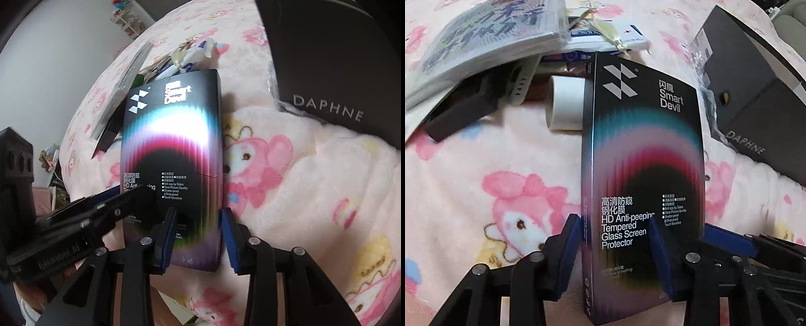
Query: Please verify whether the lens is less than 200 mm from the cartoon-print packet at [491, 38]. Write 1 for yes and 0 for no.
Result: 1
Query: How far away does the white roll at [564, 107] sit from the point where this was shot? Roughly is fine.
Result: 135 mm
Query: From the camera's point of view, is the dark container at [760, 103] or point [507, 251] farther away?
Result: the dark container at [760, 103]
